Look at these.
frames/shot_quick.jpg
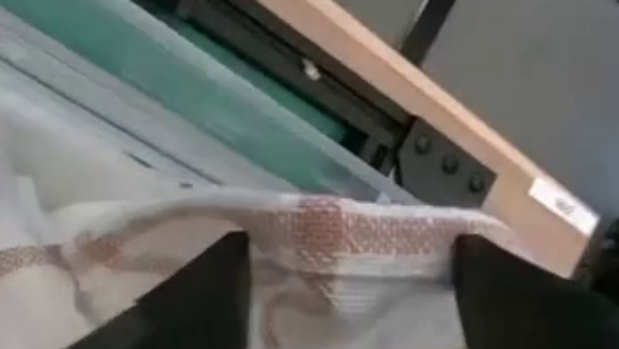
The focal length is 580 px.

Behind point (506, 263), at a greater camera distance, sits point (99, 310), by 2 in.
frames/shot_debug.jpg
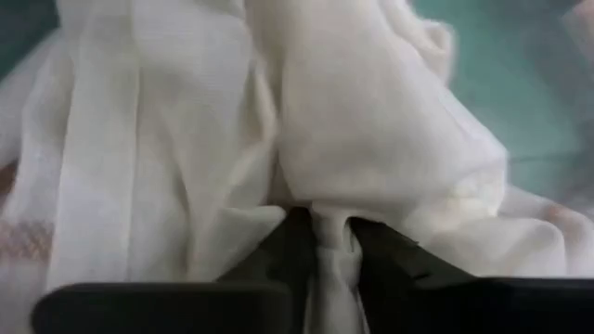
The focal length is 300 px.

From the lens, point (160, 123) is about 4 in away.
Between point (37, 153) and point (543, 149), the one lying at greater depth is point (543, 149).
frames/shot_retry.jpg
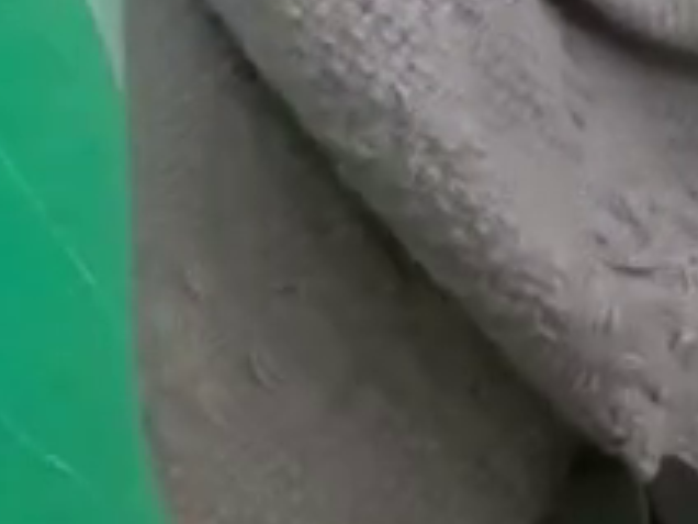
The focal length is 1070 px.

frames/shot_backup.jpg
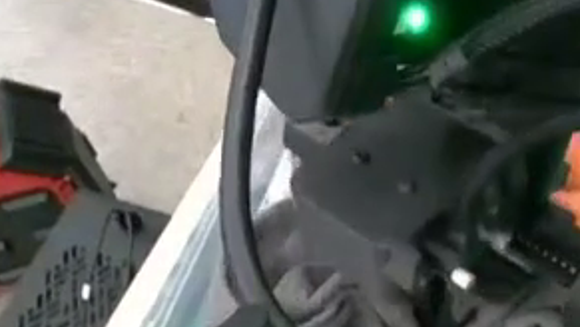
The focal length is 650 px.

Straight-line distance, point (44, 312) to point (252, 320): 26 in.
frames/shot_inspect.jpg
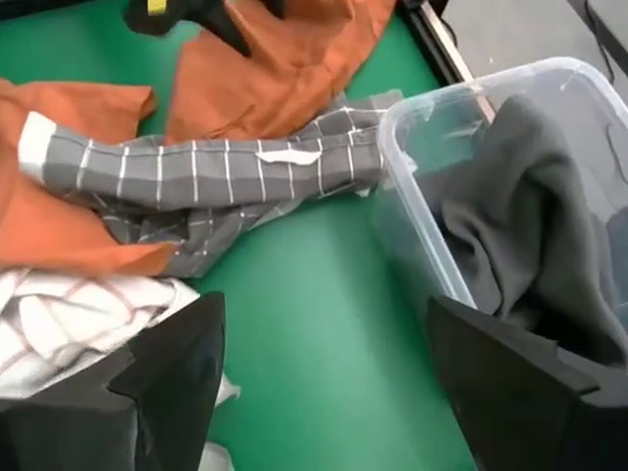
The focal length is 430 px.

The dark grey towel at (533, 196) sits 12 in from the camera.
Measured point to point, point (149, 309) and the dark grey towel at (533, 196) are 12 in apart.
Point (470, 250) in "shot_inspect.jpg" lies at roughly 13 in from the camera.
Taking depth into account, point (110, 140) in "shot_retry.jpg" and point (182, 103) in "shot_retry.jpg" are 7 in apart.
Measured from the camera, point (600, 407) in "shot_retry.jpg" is 4 in away.
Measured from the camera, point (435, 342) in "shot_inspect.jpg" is 4 in away.
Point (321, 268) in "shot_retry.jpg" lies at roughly 4 in from the camera.
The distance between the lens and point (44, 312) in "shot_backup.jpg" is 28 in.
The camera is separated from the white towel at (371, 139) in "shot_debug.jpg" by 4 in.
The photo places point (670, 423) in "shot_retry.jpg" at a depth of 4 in.
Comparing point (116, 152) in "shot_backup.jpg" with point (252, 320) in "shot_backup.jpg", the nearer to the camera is point (252, 320) in "shot_backup.jpg".
